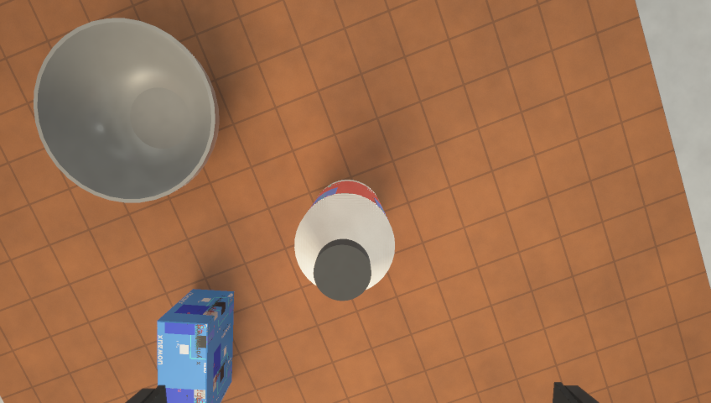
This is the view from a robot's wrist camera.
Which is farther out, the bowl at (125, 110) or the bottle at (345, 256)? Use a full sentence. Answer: Comparing how far the bowl at (125, 110) and the bottle at (345, 256) are from the camera, the farther is the bowl.
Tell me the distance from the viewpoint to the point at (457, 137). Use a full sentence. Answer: From the viewpoint of this photo, the point at (457, 137) is 37.0 centimeters away.
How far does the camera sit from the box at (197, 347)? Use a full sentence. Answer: From the lens, the box at (197, 347) is about 32.1 centimeters away.
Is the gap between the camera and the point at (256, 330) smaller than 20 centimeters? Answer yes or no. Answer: No.
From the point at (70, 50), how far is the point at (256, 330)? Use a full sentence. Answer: The 3D distance between the point at (70, 50) and the point at (256, 330) comes to 29.2 centimeters.
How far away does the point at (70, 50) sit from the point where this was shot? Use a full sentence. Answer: The distance between the lens and the point at (70, 50) is 30.9 centimeters.
